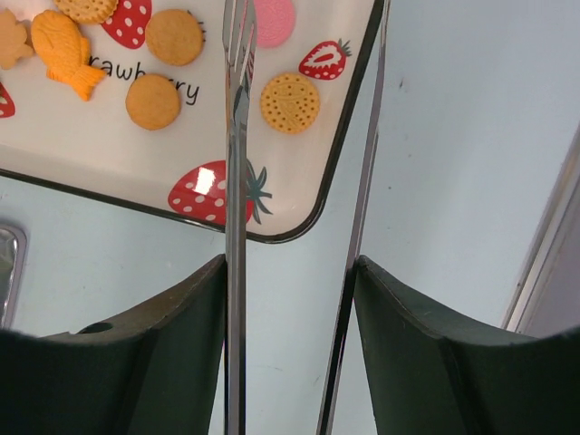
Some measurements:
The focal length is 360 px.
Seen from the camera, does reaching the dotted yellow cookie seen at (291, 100) from its right put the hand between the orange-yellow cookie seen at (59, 43) and the dotted yellow cookie seen at (291, 100)? Return JSON.
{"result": "no"}
If a vertical line is drawn on the image halfway between the dotted yellow cookie seen at (291, 100) and the orange-yellow cookie seen at (59, 43), is the orange-yellow cookie seen at (59, 43) to its right or left? Return JSON.
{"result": "left"}
